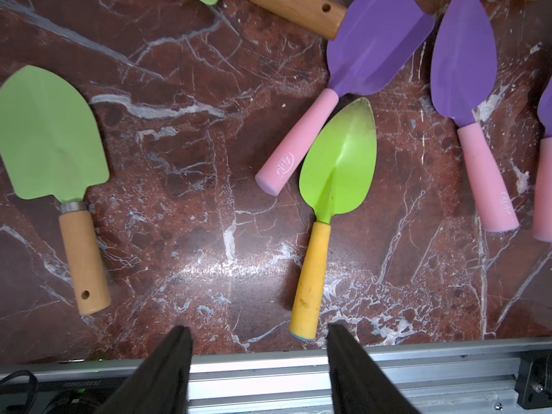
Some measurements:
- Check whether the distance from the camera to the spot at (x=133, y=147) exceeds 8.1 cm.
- yes
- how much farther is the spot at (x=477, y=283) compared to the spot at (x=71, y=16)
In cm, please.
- 11.7 cm
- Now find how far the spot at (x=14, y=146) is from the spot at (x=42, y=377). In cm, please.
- 20.4 cm
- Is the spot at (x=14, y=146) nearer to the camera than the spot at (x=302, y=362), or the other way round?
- the spot at (x=14, y=146)
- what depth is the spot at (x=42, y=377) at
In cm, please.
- 20.7 cm
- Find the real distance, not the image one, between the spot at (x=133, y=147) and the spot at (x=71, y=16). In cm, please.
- 10.6 cm
